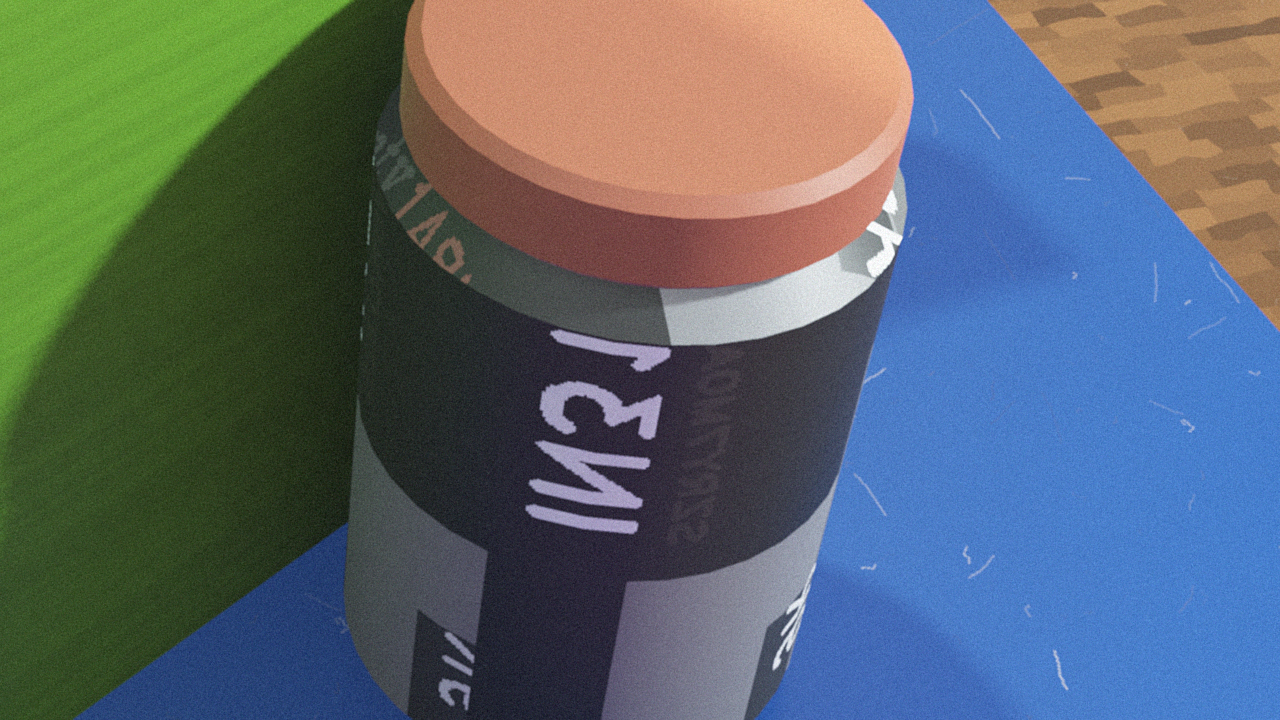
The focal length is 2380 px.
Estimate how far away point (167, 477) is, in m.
0.345
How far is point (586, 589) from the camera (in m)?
0.327
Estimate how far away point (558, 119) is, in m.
0.295
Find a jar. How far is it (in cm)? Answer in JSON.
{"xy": [614, 347], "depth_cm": 29.7}
